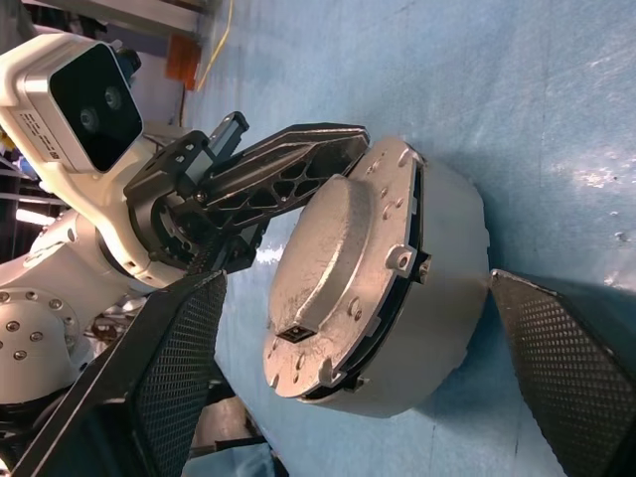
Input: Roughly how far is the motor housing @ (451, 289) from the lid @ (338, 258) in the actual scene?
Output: 1.1 inches.
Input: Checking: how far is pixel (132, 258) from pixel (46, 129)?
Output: 2.3 inches.
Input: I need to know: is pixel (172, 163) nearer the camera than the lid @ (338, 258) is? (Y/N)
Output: N.
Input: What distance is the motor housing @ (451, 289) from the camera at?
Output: 3.8 inches.
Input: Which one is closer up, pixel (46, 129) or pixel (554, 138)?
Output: Pixel (554, 138).
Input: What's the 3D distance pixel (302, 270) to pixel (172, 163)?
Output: 3.0 inches.
